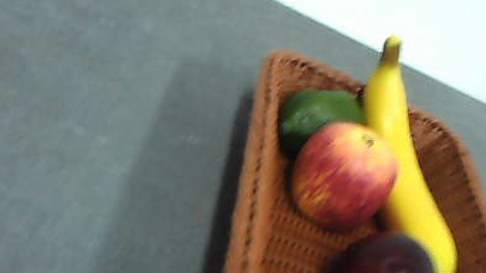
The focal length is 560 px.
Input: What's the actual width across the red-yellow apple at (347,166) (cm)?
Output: 6.6 cm or so.
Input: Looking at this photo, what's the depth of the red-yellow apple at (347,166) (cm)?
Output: About 36.3 cm from the camera.
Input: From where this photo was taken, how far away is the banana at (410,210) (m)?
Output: It's roughly 0.403 m from the lens.
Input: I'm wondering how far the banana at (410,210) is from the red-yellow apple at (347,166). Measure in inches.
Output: approx 2.8 in
